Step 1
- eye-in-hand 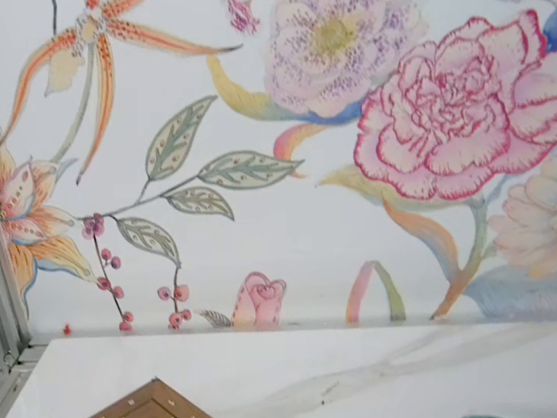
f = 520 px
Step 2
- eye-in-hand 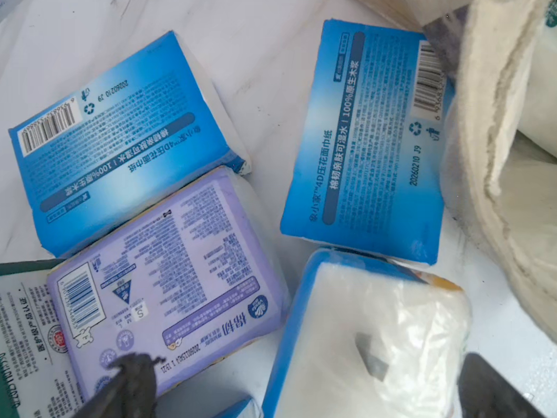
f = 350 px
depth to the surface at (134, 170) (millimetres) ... 227
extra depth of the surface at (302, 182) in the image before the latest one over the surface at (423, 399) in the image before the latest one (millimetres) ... 96
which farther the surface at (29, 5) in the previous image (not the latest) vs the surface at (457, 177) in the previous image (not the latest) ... surface at (457, 177) in the previous image (not the latest)
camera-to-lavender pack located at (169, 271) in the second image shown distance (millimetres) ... 228
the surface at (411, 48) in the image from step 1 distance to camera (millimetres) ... 481
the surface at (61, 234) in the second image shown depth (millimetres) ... 233
